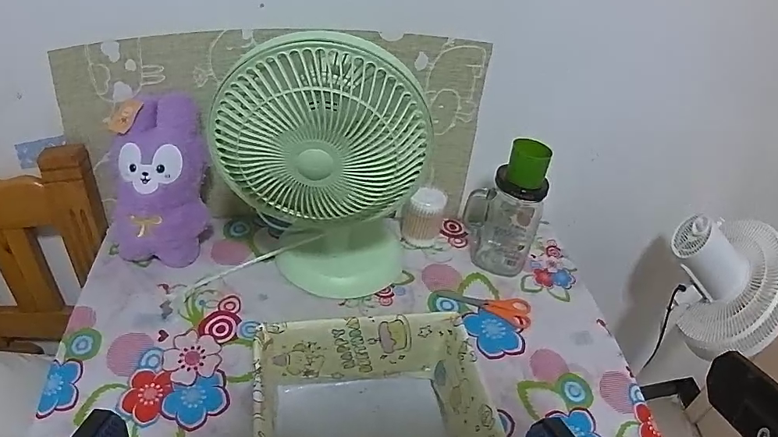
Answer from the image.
Does the green desk fan stay within the width that fits between gripper fingers opened to 40 centimeters?
Yep

The purple plush is the target. Which way does the green desk fan have to move in the image to reach it, right or left?
left

which direction does the purple plush need to be dragged to reach the yellow cartoon-print fabric box located at (431, 346), right or left?
right

In this photo, which way must the green desk fan travel vertically to reach the yellow cartoon-print fabric box located at (431, 346): up or down?
down

To head to the yellow cartoon-print fabric box located at (431, 346), should the purple plush move down or up in the image?
down

